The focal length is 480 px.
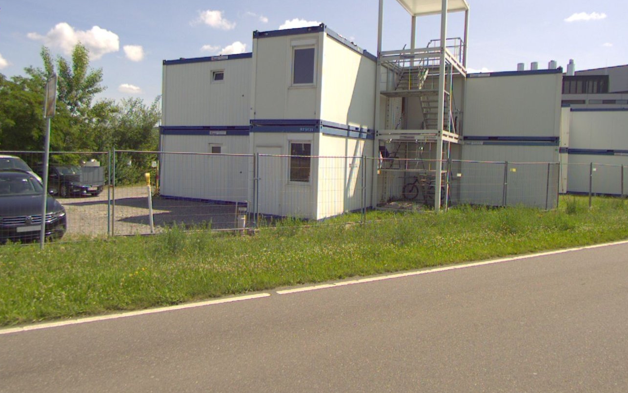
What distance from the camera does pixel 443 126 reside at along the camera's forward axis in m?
20.5

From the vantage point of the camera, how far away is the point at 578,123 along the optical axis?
34.3 m

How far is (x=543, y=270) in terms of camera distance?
7.36m

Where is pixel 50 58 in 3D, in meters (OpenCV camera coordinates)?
(-15.17, -7.55, 25.98)

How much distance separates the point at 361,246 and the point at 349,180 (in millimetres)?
8880

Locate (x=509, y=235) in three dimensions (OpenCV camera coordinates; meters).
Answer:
(3.80, 0.73, 9.89)

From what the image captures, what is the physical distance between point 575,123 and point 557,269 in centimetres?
3096

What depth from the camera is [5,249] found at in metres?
7.59

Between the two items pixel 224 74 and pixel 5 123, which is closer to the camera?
pixel 224 74

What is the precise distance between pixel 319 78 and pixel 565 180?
2720 centimetres

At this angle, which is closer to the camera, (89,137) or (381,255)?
(381,255)

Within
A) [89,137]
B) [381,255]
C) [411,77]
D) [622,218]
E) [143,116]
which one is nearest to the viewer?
[381,255]

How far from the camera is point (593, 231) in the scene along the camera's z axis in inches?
437

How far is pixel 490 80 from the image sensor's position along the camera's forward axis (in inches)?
832

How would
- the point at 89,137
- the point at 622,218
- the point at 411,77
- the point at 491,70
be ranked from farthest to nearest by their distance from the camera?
the point at 89,137 > the point at 411,77 > the point at 491,70 > the point at 622,218

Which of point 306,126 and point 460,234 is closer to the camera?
point 460,234

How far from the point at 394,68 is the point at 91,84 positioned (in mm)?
19128

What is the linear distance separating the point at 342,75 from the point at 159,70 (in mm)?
8442

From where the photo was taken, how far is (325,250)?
25.3ft

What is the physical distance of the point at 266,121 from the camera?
50.0 ft

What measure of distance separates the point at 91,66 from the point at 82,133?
165 inches

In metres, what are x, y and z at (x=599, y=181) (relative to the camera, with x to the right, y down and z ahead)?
(19.01, -1.04, 34.10)

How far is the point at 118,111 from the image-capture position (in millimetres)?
32070
